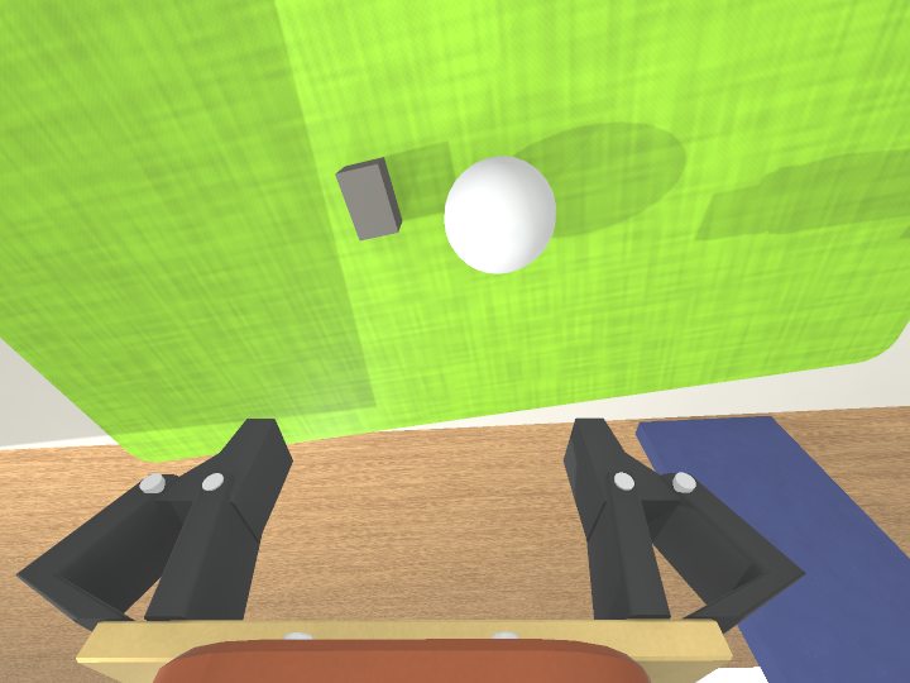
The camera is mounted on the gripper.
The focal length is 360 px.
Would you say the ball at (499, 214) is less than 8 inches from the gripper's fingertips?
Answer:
Yes.
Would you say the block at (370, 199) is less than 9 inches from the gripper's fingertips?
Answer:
Yes.
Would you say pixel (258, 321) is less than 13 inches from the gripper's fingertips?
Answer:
Yes.
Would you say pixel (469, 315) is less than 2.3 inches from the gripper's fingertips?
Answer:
No.
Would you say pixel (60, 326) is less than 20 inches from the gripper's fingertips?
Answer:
Yes.
